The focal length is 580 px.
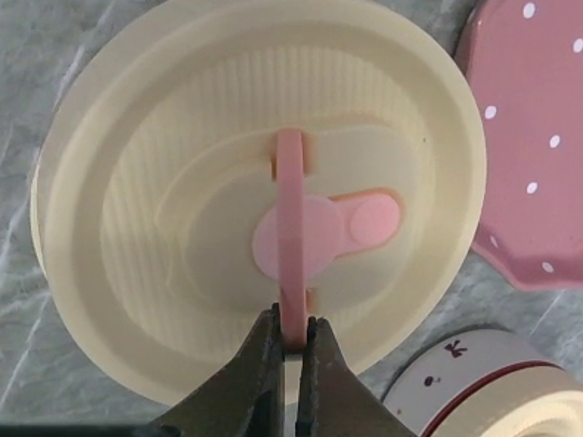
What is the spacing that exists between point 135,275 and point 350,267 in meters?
0.058

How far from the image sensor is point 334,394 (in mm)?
90

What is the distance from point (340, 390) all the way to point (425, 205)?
0.083 m

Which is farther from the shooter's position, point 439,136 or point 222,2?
point 439,136

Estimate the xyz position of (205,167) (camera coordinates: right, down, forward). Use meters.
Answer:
(-0.018, -0.011, 0.128)

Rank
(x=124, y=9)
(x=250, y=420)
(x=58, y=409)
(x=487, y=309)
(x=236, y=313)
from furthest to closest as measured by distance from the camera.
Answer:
(x=487, y=309), (x=58, y=409), (x=124, y=9), (x=236, y=313), (x=250, y=420)

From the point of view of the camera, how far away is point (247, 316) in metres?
0.149

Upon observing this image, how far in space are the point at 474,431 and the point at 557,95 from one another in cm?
16.2

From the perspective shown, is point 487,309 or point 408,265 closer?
point 408,265

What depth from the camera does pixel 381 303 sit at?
0.172 m

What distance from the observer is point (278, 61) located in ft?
0.406

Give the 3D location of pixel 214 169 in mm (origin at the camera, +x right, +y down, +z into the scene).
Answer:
(-17, -11, 129)

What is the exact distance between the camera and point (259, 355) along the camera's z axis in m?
0.111

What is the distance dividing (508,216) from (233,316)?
187 mm

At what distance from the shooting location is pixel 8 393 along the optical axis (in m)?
0.236

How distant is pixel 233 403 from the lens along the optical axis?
0.087 m

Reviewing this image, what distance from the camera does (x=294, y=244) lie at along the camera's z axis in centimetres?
13.2

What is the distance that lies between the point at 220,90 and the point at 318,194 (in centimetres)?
3.5

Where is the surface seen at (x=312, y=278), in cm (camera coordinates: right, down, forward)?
(0.6, 1.6, 15.2)

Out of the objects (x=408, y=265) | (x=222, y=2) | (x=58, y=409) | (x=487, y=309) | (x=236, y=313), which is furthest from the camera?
(x=487, y=309)

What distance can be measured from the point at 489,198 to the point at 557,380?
0.317 ft

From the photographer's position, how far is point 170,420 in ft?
0.262

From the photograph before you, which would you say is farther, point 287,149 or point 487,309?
point 487,309
